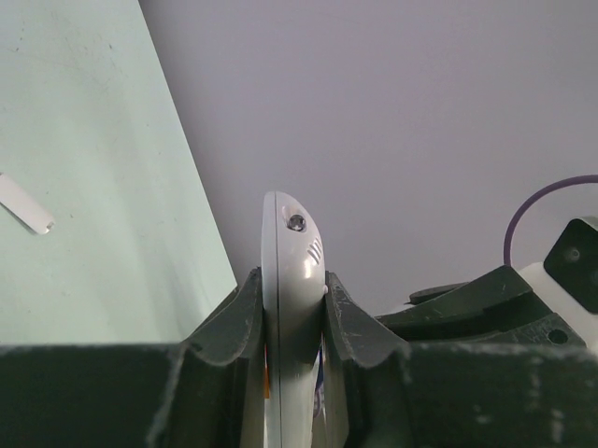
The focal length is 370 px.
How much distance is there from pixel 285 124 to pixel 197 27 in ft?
0.94

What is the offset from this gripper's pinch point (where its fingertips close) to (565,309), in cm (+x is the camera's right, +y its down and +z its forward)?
(15.1, 2.9, 5.5)

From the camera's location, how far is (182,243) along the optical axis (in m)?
0.61

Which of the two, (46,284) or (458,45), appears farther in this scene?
(458,45)

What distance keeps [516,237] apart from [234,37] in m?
0.73

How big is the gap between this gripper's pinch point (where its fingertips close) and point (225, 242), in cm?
71.8

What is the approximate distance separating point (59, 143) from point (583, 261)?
48.7cm

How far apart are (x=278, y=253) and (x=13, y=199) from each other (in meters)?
0.34

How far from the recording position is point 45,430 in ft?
0.10

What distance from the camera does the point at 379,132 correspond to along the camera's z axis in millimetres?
763

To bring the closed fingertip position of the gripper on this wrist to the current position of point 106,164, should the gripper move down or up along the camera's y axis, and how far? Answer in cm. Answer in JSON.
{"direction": "up", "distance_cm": 10.0}

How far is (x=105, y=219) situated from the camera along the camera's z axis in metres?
0.44

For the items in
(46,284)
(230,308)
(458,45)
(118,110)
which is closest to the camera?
(230,308)

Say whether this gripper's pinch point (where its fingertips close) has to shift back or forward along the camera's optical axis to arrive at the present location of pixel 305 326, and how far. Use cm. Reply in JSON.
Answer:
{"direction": "back", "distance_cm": 4.1}

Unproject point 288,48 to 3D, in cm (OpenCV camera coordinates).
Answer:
(-3.0, -37.8, 76.7)

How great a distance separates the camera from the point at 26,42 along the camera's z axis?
0.40 m

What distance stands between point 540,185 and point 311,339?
0.79 meters

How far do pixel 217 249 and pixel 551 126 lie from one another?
2.326ft

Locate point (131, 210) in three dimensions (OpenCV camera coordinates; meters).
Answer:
(-0.236, -0.023, 0.500)

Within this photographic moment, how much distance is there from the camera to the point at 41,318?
0.32 metres

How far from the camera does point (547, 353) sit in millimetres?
35

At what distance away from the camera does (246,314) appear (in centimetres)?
9.9

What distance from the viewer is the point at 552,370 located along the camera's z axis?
0.03m

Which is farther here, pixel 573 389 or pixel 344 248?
pixel 344 248

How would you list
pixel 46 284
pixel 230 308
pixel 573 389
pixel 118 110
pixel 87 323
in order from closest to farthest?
pixel 573 389
pixel 230 308
pixel 46 284
pixel 87 323
pixel 118 110

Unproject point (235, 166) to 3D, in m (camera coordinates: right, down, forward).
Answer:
(-0.149, -0.136, 0.817)

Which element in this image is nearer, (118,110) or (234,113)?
(118,110)
